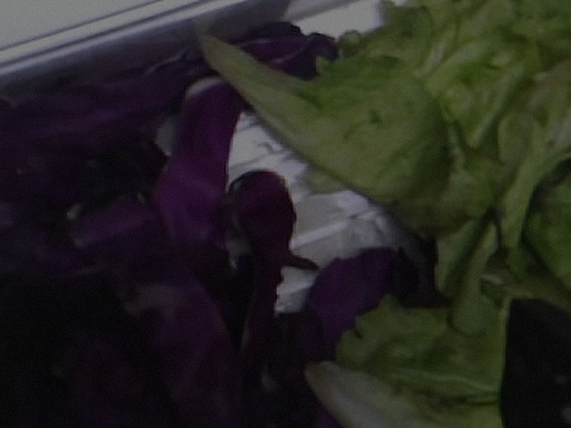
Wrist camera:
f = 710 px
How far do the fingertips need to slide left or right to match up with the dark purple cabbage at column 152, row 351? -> Left: 0.023 meters.
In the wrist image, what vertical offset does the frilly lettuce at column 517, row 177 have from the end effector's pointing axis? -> Up: 0.013 meters.
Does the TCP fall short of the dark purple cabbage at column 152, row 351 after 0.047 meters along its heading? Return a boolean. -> False
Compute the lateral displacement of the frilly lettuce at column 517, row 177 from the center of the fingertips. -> Right: 0.059 meters.
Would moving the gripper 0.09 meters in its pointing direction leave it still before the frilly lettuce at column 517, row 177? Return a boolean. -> False
